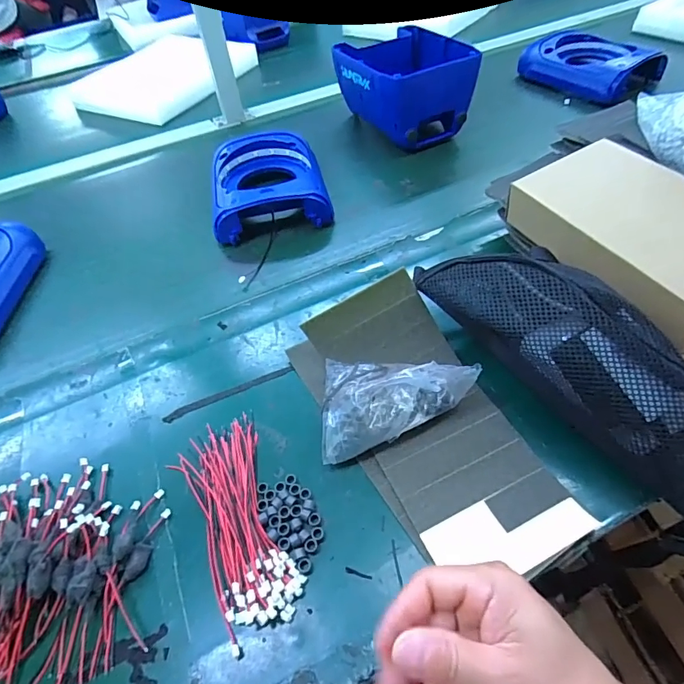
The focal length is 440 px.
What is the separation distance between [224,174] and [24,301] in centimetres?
32.7

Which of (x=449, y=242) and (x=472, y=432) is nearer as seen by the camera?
(x=472, y=432)

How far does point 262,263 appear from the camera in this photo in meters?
0.60

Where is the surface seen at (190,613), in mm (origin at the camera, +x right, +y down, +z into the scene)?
(-113, 203, 329)

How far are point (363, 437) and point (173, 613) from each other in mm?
194

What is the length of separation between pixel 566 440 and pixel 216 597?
0.31 metres

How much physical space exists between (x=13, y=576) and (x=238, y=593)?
0.562ft

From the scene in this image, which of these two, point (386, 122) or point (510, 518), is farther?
point (386, 122)

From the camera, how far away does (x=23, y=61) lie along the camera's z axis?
44.32 inches

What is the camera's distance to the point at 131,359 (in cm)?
49.9

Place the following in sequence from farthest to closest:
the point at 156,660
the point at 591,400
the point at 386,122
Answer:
the point at 386,122 > the point at 591,400 > the point at 156,660

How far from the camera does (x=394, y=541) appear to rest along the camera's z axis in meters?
0.35

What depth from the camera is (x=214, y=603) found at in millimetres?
329

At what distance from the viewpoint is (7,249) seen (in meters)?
0.58

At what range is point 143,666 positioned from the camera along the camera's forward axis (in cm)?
30.9

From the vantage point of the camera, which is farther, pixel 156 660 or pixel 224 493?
pixel 224 493

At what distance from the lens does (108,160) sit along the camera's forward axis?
86.8 centimetres

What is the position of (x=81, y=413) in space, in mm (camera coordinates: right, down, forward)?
(-270, 74, 456)

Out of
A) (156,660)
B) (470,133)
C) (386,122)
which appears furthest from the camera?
(470,133)

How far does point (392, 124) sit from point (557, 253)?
1.217 ft

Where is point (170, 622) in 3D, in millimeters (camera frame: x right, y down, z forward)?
(-127, 208, 326)

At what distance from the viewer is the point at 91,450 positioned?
0.42m

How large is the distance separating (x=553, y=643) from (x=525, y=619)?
1.4 centimetres
